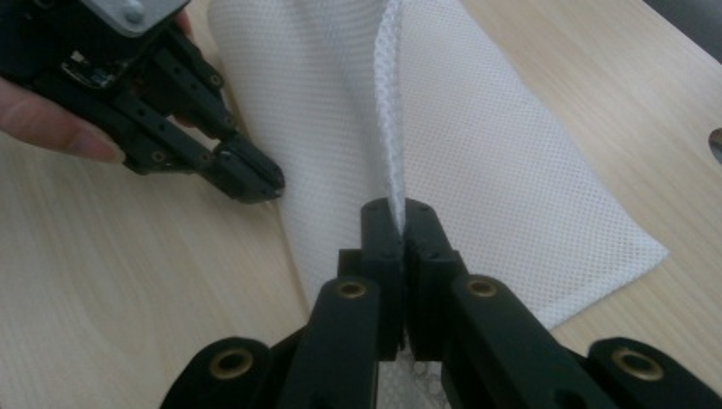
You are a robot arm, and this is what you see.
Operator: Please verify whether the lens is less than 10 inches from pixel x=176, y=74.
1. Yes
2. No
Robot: 1
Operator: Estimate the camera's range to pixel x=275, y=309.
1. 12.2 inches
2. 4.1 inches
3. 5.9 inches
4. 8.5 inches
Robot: 4
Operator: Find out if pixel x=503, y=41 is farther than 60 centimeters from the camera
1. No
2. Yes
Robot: 1
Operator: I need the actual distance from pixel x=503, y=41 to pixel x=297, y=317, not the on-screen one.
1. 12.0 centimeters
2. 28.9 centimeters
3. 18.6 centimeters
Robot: 2
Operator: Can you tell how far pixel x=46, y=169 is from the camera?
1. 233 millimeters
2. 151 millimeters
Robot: 1
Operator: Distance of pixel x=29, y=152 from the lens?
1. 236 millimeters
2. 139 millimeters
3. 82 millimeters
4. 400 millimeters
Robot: 1
